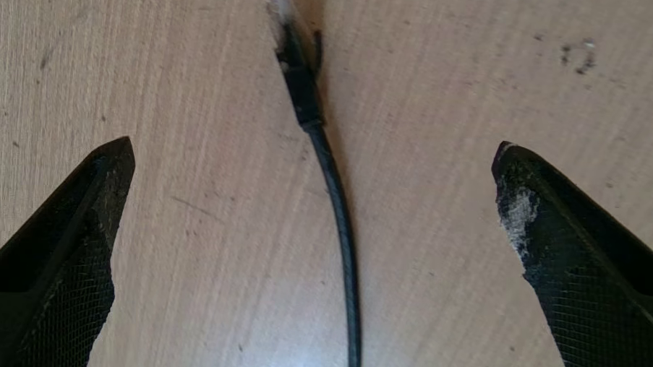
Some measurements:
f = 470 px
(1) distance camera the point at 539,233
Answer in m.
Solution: approximately 0.101 m
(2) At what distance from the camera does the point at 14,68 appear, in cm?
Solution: approximately 15.4 cm
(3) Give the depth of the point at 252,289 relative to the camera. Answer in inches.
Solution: approximately 7.4 in
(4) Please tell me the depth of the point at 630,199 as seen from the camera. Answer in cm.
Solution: approximately 17.2 cm
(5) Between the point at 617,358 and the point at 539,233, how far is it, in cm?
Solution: approximately 2.8 cm
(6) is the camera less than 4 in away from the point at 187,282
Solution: no
